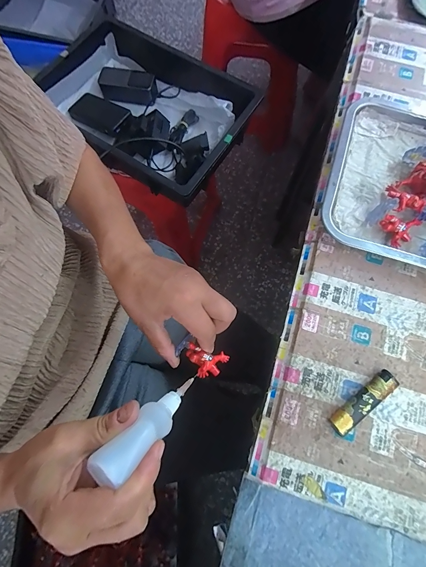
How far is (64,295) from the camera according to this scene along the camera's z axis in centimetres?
33.8

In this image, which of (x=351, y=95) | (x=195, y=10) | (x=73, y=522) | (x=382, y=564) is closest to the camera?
(x=73, y=522)

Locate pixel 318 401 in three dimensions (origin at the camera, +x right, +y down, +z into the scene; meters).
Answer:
(0.106, 0.118, 0.297)

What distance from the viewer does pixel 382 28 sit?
43.6 centimetres

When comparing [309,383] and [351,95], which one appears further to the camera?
[351,95]

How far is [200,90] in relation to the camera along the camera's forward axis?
69.4cm

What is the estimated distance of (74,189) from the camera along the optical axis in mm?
349

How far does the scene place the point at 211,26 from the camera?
94.7 cm

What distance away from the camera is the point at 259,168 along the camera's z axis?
123.9 cm

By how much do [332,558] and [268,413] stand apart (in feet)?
0.41

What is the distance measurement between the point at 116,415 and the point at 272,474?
163 mm

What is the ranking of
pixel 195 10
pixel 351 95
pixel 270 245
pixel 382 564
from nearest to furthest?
pixel 382 564, pixel 351 95, pixel 270 245, pixel 195 10

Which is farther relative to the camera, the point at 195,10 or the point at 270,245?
the point at 195,10

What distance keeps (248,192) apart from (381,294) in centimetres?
93.8

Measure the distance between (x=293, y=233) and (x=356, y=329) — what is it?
0.80 m

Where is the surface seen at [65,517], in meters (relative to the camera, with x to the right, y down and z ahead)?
(-0.090, 0.143, 0.181)

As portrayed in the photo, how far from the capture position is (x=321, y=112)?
4.088ft

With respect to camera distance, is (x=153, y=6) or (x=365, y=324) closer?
(x=365, y=324)

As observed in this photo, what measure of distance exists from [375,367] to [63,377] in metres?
0.34

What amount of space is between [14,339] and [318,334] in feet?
0.98

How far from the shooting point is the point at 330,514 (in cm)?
26.8

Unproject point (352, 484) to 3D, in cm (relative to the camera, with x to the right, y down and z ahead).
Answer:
(13.1, 18.8, 27.7)

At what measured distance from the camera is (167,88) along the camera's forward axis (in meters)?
0.72
